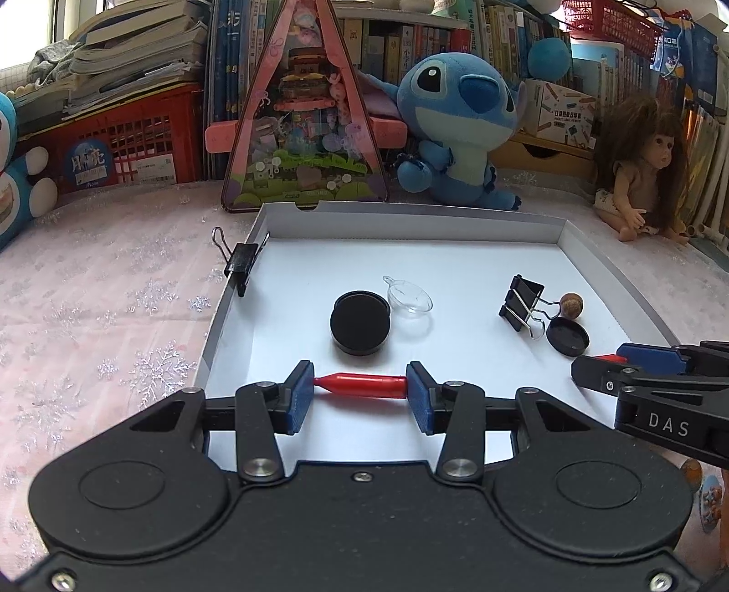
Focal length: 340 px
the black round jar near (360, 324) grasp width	34 mm.
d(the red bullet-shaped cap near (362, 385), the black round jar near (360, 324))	39 mm.
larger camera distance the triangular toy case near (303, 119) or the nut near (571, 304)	The triangular toy case.
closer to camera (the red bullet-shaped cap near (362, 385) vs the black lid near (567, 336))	The red bullet-shaped cap.
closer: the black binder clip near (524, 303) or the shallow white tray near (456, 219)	The black binder clip.
